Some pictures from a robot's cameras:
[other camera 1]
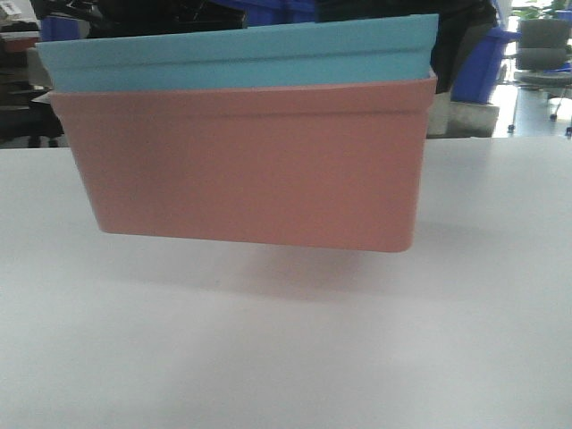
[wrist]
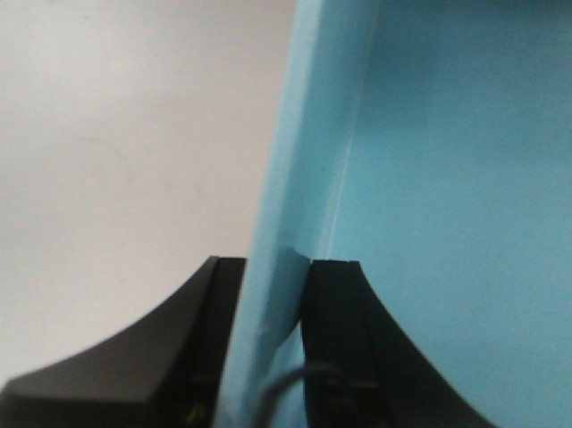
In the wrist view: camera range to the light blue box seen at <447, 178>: 18cm
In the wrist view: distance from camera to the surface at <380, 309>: 9cm
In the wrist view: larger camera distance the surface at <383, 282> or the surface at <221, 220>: The surface at <221, 220>
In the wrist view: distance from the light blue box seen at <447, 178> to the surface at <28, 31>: 23cm
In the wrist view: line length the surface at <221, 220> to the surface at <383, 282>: 9cm
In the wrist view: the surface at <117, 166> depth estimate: 24cm
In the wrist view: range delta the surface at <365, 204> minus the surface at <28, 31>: -5cm
